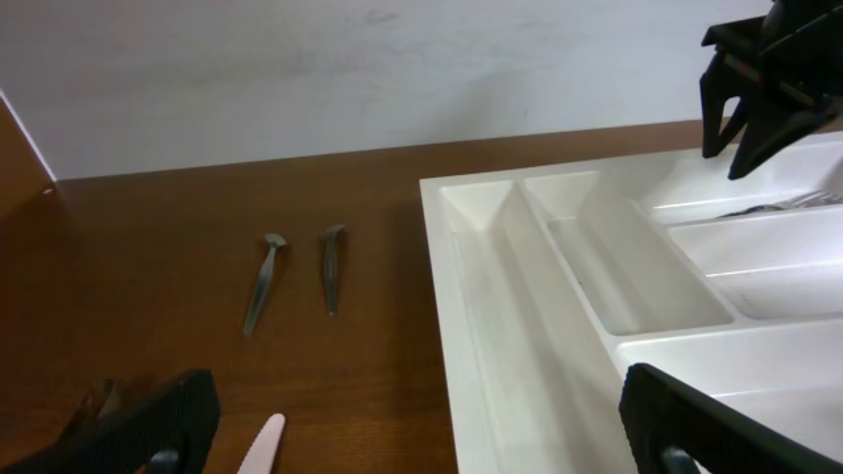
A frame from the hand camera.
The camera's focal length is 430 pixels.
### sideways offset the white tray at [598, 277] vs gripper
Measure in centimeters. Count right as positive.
+15

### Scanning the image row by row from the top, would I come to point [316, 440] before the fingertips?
no

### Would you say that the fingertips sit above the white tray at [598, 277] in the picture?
no

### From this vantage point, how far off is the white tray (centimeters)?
36

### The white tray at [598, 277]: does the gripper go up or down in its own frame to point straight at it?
down

